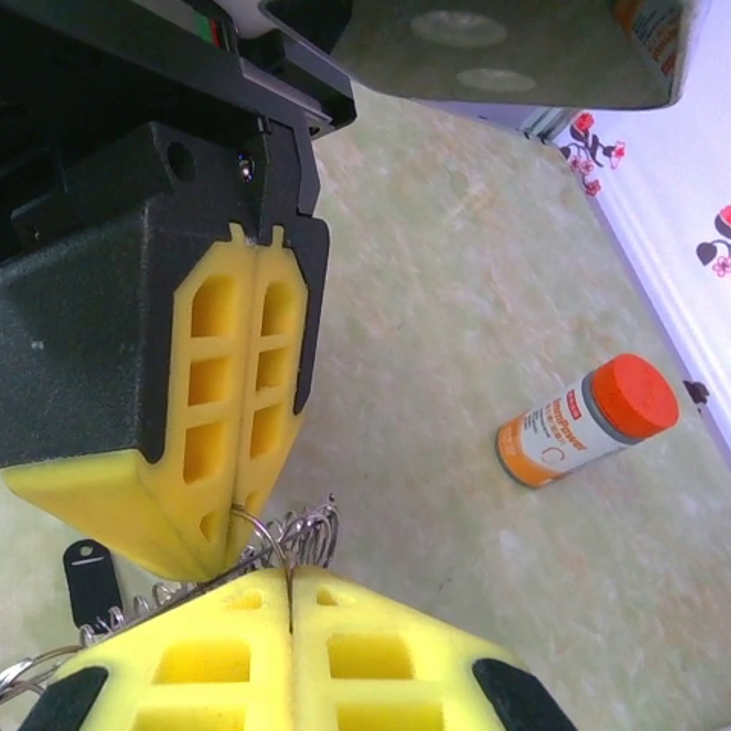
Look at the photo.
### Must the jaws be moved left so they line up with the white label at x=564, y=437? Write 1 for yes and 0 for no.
0

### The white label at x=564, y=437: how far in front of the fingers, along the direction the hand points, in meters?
0.260 m in the pointing direction.

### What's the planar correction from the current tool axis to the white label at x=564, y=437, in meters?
You'd move 0.184 m right and 0.130 m down.

